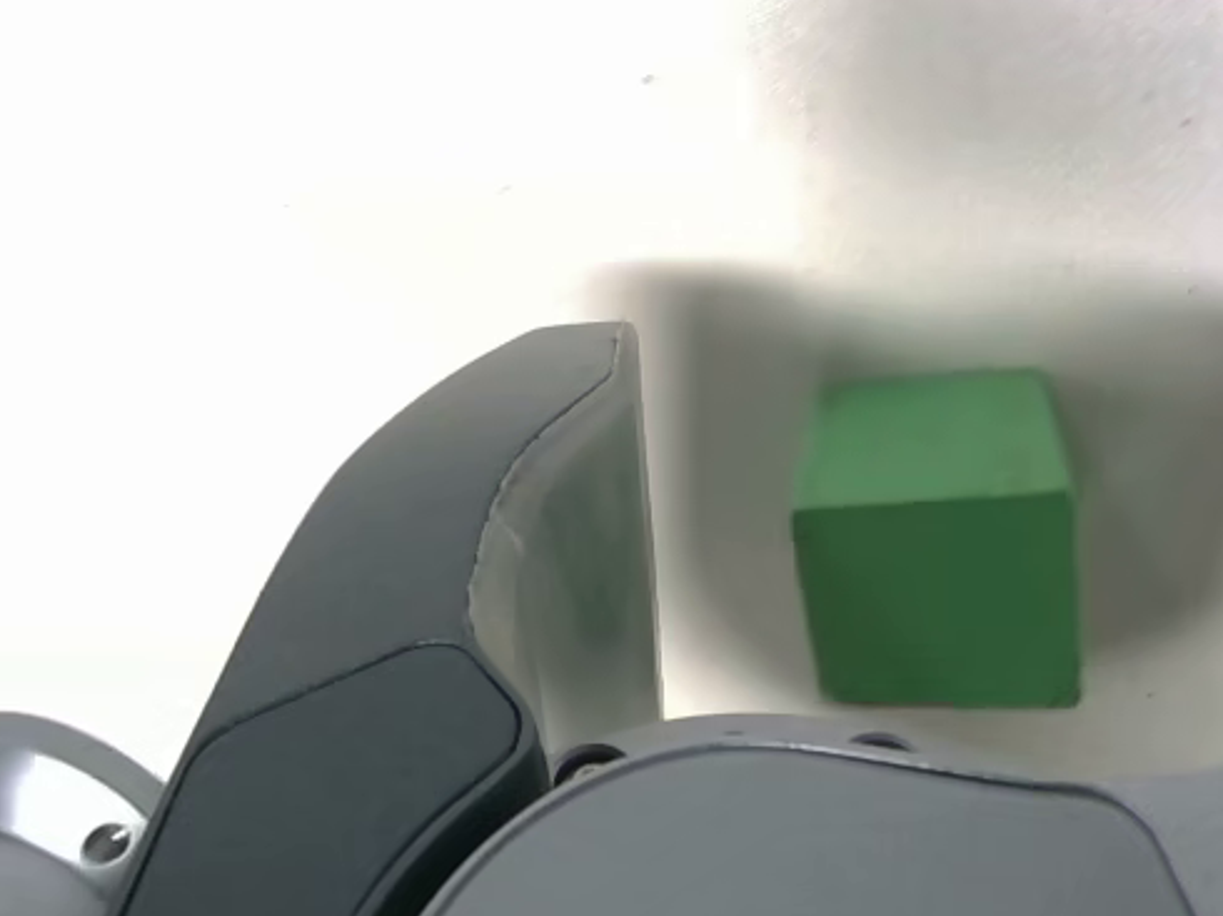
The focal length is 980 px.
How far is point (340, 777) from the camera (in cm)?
6.6
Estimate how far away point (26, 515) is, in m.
0.25
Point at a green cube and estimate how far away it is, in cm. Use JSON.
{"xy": [937, 547], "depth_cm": 14.3}
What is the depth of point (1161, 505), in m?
0.17
